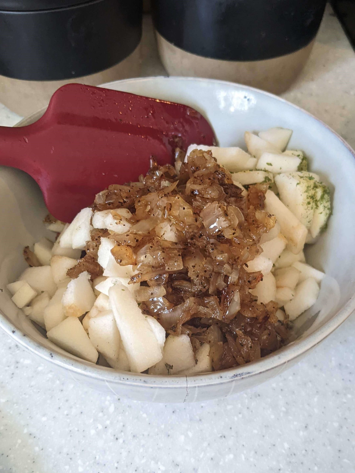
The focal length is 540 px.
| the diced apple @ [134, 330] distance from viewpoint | 0.243 meters. |
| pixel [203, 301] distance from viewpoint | 0.253 meters. |
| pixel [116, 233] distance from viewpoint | 0.270 meters. |
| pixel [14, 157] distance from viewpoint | 0.290 meters. |
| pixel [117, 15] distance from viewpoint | 0.318 meters. |
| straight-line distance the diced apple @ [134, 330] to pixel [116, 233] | 0.053 meters. |
